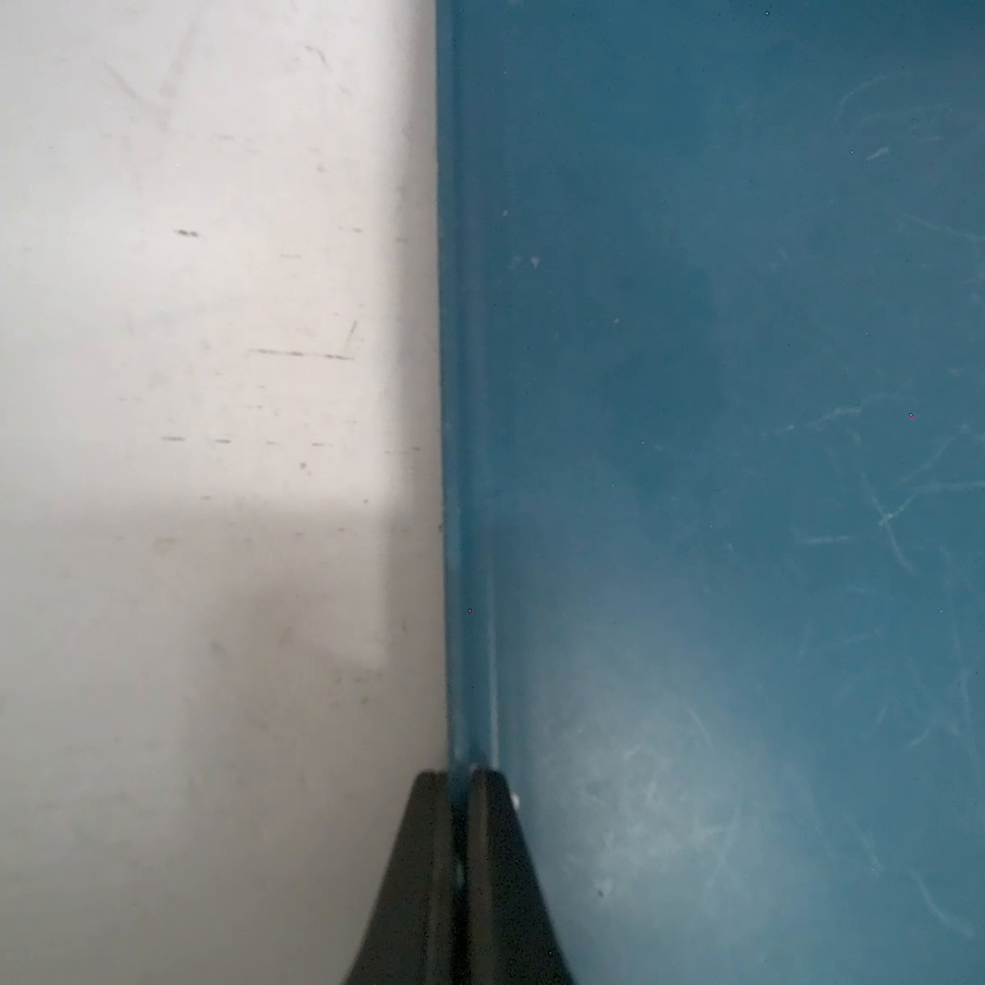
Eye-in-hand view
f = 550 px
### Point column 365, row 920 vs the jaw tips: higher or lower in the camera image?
lower

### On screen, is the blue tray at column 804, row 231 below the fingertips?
no

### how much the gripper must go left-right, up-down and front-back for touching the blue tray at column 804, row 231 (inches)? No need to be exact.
3 inches to the right; 3 inches up; 2 inches forward

